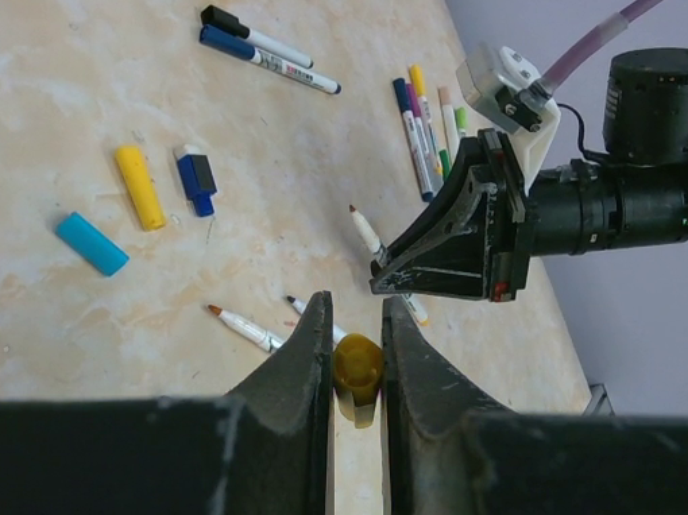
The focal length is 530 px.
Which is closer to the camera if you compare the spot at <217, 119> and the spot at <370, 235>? the spot at <217, 119>
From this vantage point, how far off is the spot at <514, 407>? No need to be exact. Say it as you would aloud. fifty-three centimetres
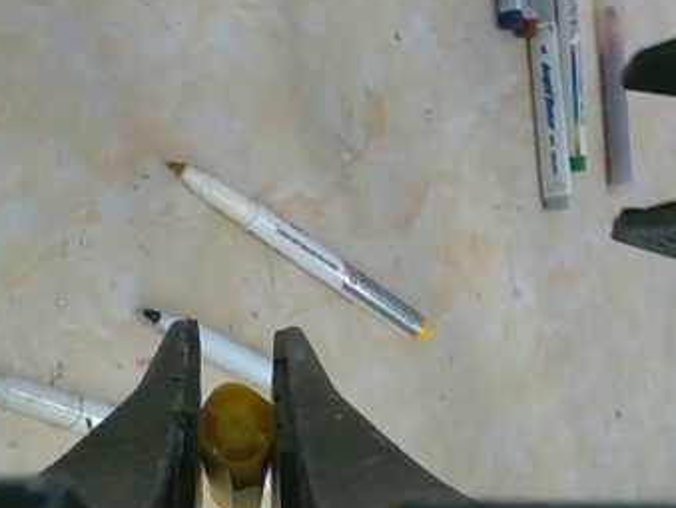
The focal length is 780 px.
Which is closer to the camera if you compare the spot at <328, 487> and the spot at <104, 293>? the spot at <328, 487>
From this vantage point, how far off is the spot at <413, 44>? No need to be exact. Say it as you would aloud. thirty-three centimetres
